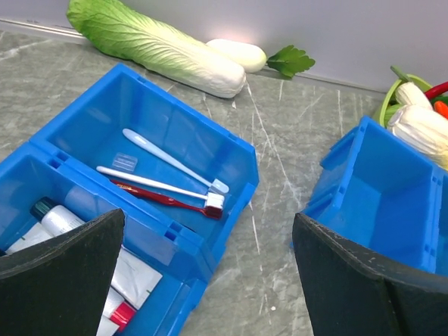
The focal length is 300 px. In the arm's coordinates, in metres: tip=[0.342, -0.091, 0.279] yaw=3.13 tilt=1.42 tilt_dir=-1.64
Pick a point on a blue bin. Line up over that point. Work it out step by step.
Blue bin: pixel (52, 166)
Spot straight below the gripper: (147, 297)
Error right in the picture ≈ -0.120 m
Error up in the picture ≈ 0.103 m
Picture right, in the arm's axes = (cos(yaw), sin(yaw)) = (cos(3.13), sin(3.13)) = (-1.000, 0.012)
Picture up, in the arm's axes = (-sin(yaw), cos(yaw)) = (-0.012, -1.000)
Move = error right * picture right + error up * picture up = -0.120 * (-1.000, 0.012) + 0.103 * (-0.012, -1.000) = (0.119, -0.104) m
Goal = tip + move = (0.342, -0.091) + (0.119, -0.104) = (0.461, -0.195) m
Distance to move = sqrt(0.119^2 + (-0.104)^2) = 0.158 m
Lined up before the move (within 0.02 m)? 0.158 >= 0.02, so no
